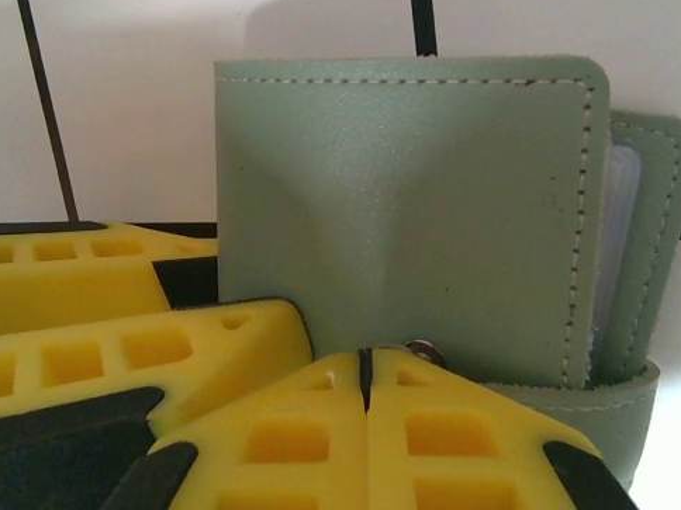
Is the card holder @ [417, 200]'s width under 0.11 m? Yes.
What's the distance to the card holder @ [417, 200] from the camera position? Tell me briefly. The card holder @ [417, 200] is at a depth of 8.9 cm.
